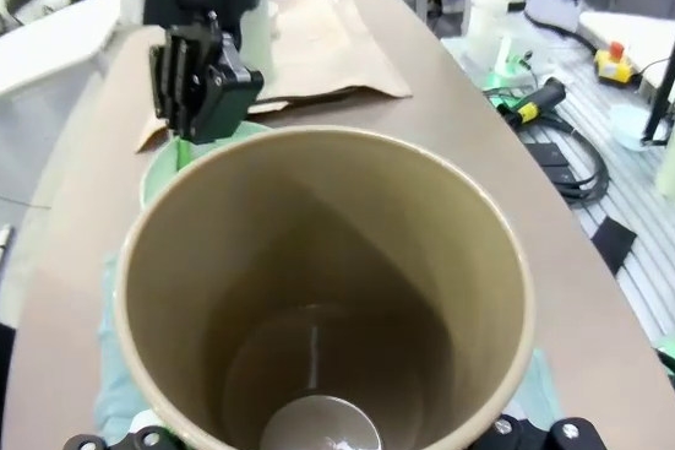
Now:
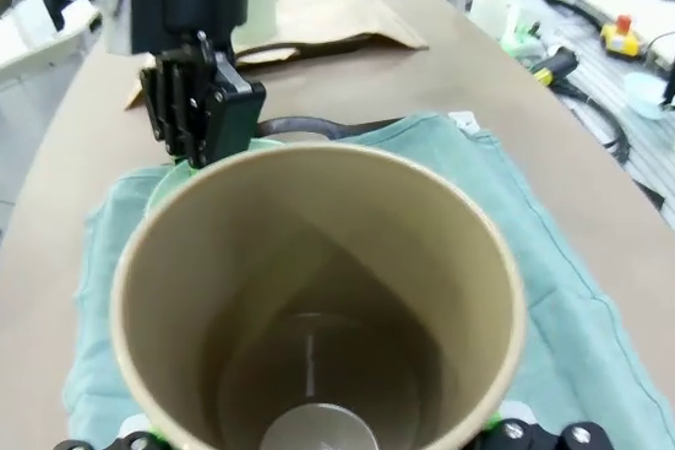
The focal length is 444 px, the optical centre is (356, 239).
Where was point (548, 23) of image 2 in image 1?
[541, 51]
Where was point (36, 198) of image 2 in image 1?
[59, 238]
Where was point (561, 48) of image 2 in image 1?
[550, 79]
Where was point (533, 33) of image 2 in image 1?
[524, 63]
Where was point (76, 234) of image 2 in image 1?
[97, 277]
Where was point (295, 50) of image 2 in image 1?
[289, 103]
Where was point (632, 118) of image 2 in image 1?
[616, 149]
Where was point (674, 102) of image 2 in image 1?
[656, 137]
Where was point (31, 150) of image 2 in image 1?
[46, 158]
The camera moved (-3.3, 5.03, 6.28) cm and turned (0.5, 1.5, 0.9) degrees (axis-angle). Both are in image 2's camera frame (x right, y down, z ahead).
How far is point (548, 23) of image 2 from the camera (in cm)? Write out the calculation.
Match in image 1: (541, 51)
Lens distortion: too large to triangulate
Estimated depth ≈ 80.8 cm
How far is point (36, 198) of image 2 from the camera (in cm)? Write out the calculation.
Match in image 1: (59, 238)
Lens distortion: too large to triangulate
Estimated depth ≈ 36.8 cm
